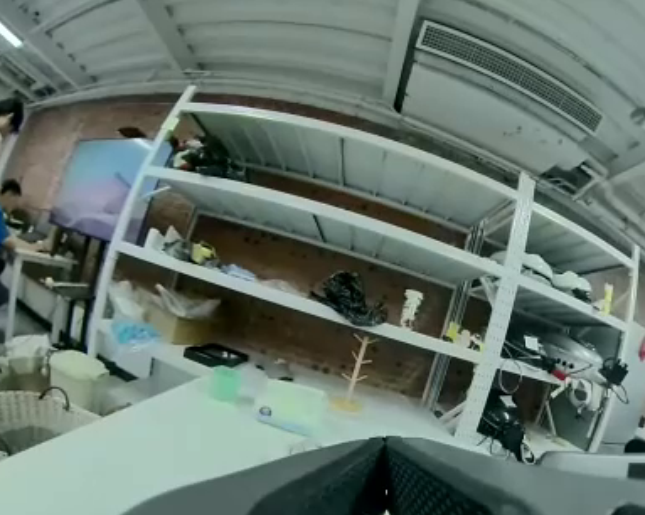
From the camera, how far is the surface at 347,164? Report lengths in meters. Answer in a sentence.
Seen from the camera, the surface at 347,164 lies at a depth of 1.54 meters.
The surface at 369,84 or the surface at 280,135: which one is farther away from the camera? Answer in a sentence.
Of the surface at 369,84 and the surface at 280,135, the one farther from the camera is the surface at 369,84.
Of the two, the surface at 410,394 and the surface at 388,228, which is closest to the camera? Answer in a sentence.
Between the surface at 388,228 and the surface at 410,394, the nearer to the camera turns out to be the surface at 388,228.
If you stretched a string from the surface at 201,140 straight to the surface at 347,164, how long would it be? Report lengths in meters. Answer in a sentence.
As the crow flies, the surface at 201,140 to the surface at 347,164 is 0.82 meters.
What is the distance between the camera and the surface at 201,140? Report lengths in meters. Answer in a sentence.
The z-distance from the camera to the surface at 201,140 is 1.35 meters.
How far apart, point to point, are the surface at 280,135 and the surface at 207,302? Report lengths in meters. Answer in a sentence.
The distance from the surface at 280,135 to the surface at 207,302 is 0.99 meters.
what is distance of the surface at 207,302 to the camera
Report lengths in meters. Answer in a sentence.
Along the camera's viewing axis, the surface at 207,302 is 1.38 meters out.
